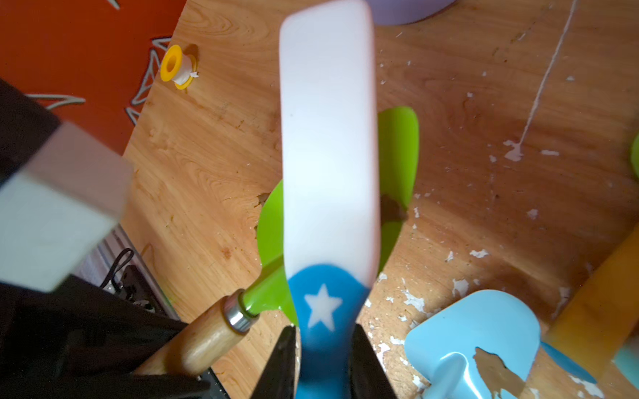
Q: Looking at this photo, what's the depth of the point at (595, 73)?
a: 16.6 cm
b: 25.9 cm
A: a
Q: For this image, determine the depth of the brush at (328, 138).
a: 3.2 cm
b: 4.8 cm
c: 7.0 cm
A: c
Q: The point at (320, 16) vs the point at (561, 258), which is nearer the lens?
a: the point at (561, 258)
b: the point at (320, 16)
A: b
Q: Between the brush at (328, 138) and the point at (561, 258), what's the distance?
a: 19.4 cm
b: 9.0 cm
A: a
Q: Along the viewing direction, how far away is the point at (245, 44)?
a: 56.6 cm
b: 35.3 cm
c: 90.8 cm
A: b
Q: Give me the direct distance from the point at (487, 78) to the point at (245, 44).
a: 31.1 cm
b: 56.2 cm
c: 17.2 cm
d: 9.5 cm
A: a
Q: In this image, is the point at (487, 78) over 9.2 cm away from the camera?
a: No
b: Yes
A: b
